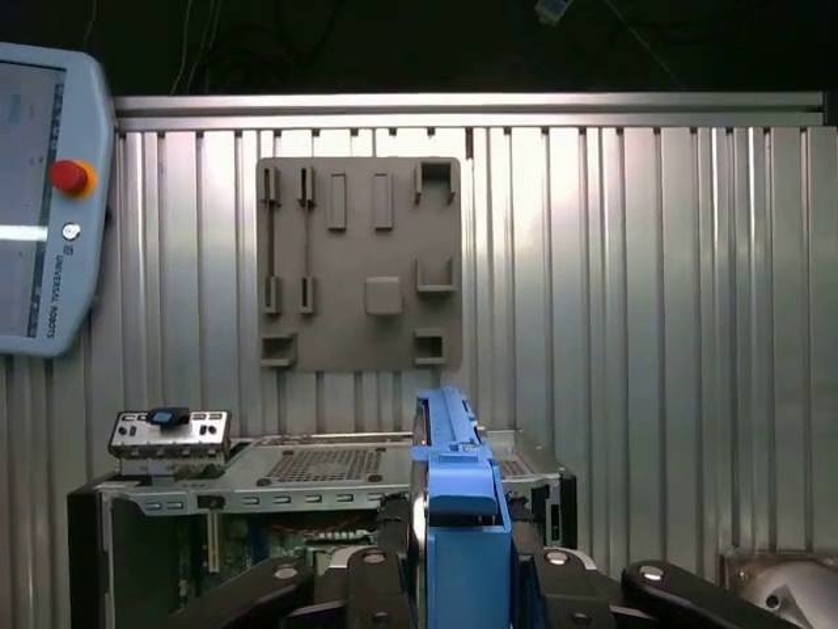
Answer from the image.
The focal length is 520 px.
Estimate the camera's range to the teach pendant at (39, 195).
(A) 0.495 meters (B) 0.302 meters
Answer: A
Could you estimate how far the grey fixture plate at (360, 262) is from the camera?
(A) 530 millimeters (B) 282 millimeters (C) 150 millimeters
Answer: A
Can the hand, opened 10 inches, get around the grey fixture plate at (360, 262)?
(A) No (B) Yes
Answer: B
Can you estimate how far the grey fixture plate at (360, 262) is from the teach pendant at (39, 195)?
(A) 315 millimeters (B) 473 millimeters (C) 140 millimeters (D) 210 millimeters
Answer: A
